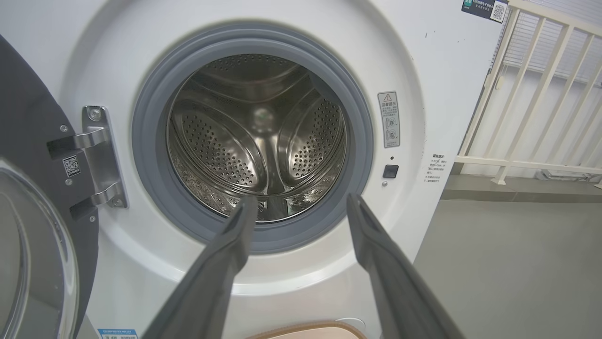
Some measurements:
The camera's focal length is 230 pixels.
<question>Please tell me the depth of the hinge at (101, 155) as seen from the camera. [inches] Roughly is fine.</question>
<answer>That's 11 in.</answer>
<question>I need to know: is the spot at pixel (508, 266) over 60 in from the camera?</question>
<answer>no</answer>
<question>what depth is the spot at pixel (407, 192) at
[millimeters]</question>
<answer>Maybe 365 mm.</answer>
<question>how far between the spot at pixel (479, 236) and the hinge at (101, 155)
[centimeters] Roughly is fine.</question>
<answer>Around 130 cm, point to point.</answer>
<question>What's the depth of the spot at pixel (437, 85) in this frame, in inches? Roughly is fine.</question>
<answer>Around 12 in.</answer>
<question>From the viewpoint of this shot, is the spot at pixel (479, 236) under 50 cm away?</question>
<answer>no</answer>
